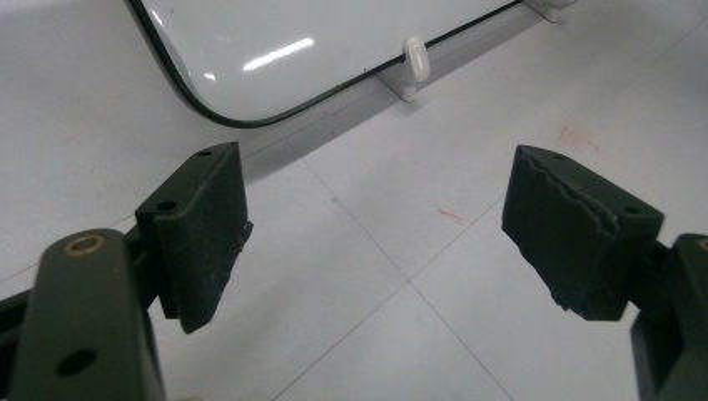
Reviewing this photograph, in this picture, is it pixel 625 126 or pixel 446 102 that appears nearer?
pixel 446 102

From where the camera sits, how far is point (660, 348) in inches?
2.58

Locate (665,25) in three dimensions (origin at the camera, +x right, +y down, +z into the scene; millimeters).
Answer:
(278, -157, 323)

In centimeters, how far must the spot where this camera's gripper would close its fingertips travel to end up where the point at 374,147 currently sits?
8.8

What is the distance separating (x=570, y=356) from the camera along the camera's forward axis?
157 mm

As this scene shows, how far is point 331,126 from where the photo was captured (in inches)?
7.62

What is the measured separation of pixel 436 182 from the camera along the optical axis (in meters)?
0.189

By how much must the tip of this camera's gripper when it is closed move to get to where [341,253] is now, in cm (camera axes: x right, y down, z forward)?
(-1.0, 2.8, 5.2)

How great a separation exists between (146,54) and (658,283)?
0.760ft

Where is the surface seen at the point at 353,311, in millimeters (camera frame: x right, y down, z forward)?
(0, 45, 149)

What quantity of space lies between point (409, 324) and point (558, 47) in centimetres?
24.6

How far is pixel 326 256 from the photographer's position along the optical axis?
158 millimetres

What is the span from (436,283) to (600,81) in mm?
214

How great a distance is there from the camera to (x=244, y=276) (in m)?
0.147

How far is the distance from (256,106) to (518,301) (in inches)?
5.66

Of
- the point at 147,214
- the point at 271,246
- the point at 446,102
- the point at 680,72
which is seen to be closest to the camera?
the point at 147,214

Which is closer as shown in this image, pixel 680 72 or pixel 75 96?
pixel 75 96

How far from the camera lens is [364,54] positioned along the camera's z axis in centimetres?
17.5

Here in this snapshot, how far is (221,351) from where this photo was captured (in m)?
0.132

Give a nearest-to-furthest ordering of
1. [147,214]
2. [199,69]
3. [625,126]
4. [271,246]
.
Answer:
[147,214] < [199,69] < [271,246] < [625,126]

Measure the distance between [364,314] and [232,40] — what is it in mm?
119

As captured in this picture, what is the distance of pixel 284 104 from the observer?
156mm

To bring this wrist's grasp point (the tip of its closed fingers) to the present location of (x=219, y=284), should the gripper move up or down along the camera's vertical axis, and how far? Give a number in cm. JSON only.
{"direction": "down", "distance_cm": 2.5}

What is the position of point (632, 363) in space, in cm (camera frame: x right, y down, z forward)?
(12.4, 7.2, 16.0)

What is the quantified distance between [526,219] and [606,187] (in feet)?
0.067

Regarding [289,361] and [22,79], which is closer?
[289,361]

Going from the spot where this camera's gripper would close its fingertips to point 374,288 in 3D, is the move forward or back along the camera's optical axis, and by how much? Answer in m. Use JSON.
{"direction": "forward", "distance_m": 0.048}
